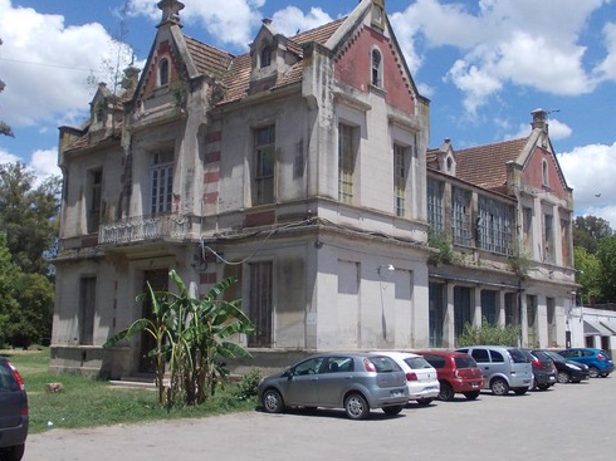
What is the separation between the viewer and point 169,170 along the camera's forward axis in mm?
28910

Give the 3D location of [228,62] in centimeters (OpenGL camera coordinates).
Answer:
(-338, 714, -3004)

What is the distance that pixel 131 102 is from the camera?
98.0ft

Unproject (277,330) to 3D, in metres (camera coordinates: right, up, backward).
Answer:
(-1.02, -3.34, -23.54)

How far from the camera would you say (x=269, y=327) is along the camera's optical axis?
24.0m

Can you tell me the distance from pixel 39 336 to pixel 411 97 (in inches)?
1874

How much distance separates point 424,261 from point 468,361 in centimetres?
635

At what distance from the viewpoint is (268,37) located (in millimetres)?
25396

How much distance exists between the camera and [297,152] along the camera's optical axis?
24076 mm

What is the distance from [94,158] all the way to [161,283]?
8.16 metres

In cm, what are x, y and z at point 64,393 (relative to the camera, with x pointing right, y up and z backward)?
(-766, -515, -2244)

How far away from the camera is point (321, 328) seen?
22603 mm

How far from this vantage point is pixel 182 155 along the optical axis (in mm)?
27128

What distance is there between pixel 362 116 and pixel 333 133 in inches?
83.1

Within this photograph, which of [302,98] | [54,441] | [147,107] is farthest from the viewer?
[147,107]

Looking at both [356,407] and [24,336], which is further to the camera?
[24,336]

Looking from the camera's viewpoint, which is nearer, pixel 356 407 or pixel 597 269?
pixel 356 407

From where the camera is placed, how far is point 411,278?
27.2m

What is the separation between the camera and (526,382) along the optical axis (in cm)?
2411

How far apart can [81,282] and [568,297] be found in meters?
28.6

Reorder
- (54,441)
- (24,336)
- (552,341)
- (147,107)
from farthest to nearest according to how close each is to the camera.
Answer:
(24,336) > (552,341) > (147,107) > (54,441)

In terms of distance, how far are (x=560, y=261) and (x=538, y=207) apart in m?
4.33

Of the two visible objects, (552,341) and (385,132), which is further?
(552,341)
